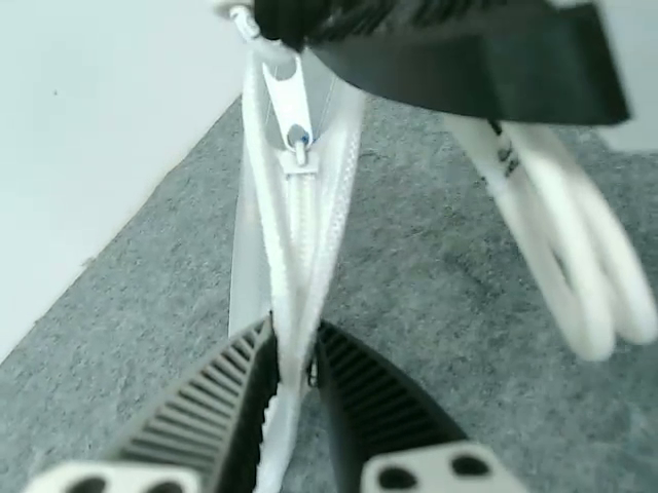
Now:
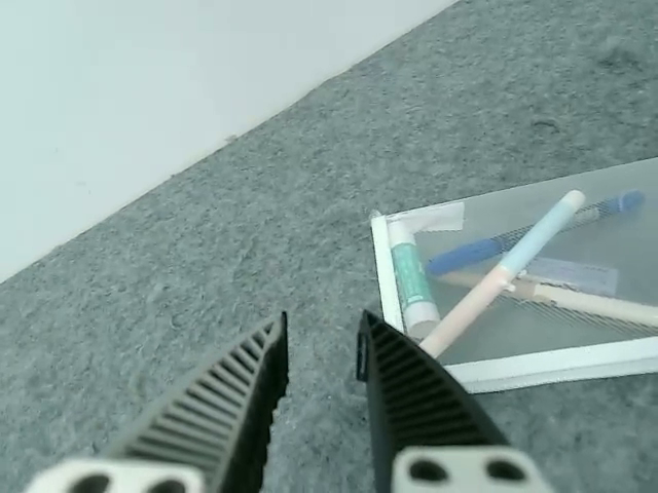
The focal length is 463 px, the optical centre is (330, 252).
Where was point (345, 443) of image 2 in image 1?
out of view
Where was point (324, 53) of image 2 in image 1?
[160, 147]
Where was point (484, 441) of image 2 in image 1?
on the gripper
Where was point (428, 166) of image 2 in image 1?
hidden
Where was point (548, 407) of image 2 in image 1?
hidden
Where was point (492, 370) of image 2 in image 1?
hidden
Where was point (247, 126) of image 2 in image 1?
[107, 241]
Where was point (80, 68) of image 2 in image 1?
out of view
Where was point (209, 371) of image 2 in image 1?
on the gripper
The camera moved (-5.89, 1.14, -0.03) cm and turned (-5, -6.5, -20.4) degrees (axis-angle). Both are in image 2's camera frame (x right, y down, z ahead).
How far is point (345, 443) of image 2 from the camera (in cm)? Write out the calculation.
Match in image 1: out of view, so can't triangulate
Depth by eye ≈ 23.0 cm
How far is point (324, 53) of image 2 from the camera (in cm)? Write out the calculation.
Match in image 1: (160, 147)
Lens distortion: small
Without the rotation = (160, 147) rotated by (5, 6.5, 20.4) degrees = (266, 64)
Shift in x = 266 − 324 = -58 px
Pixels from centre = 266 − 330 = -64 px
Depth = (focal length × move right − pixels from centre × move ahead) ÷ shift = (463 × (-5.89) − (-64) × (-0.03)) ÷ (-58) = (-2727.07 − 1.92) ÷ (-58) = -2728.99 ÷ (-58) = 47.1 cm
